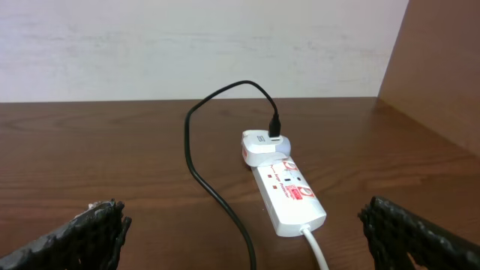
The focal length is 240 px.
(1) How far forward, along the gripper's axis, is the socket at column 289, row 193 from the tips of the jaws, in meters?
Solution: 0.180 meters
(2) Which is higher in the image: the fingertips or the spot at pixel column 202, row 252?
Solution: the fingertips
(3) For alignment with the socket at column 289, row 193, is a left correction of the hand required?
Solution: no
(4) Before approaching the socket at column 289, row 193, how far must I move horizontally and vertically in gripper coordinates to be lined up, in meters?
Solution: 0.064 meters right and 0.126 meters down
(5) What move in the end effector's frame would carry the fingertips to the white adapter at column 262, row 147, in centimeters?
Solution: 3.3 centimeters right, 8.9 centimeters down and 23.5 centimeters forward
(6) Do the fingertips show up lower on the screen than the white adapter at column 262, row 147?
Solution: yes
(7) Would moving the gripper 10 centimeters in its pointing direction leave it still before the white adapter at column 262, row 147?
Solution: yes
